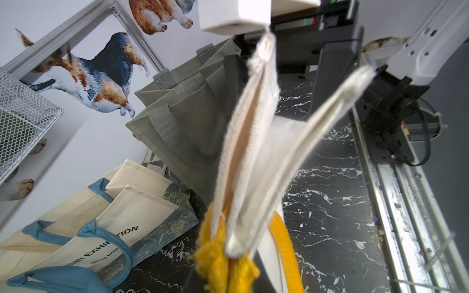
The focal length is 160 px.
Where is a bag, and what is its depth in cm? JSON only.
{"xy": [131, 213], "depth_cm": 31.4}
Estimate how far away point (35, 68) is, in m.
0.418
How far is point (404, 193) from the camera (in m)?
0.336
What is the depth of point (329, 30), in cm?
11.8
